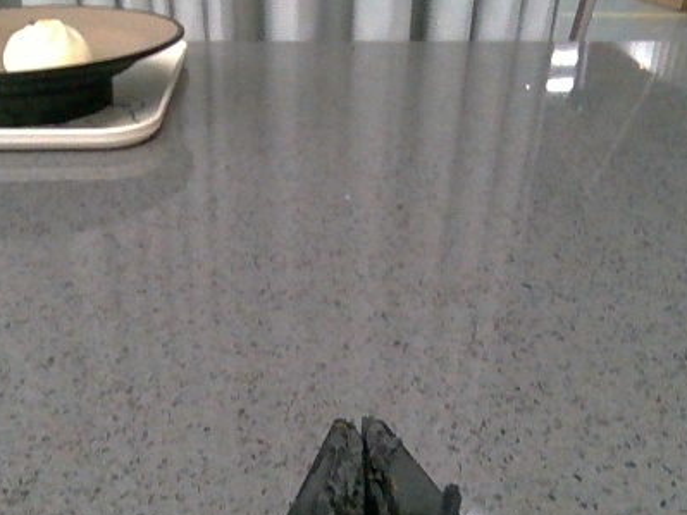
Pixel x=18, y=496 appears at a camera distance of 7.1 inches.
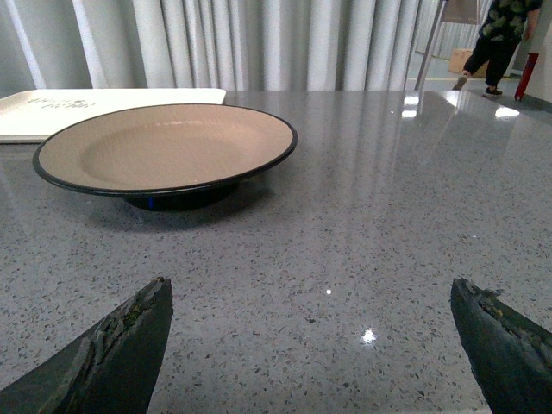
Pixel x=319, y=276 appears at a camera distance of 8.7 inches.
